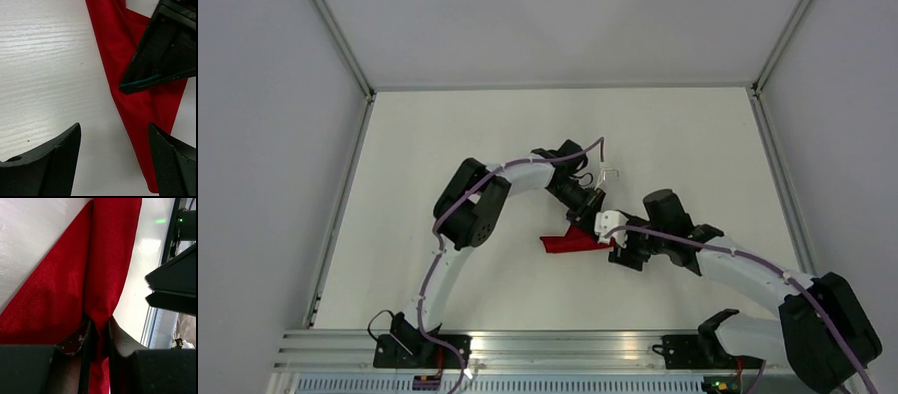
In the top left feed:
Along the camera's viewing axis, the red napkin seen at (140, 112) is 18.5 cm out.
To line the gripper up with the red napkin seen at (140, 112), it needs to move 2.9 cm right.
